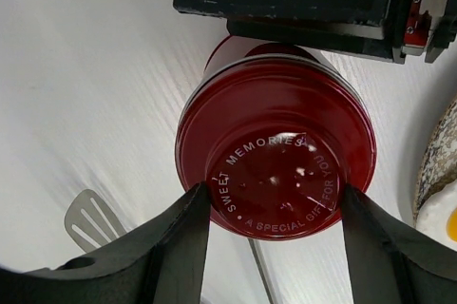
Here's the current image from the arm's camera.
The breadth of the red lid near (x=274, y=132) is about 3 inches.
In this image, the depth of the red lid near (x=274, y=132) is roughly 5 inches.
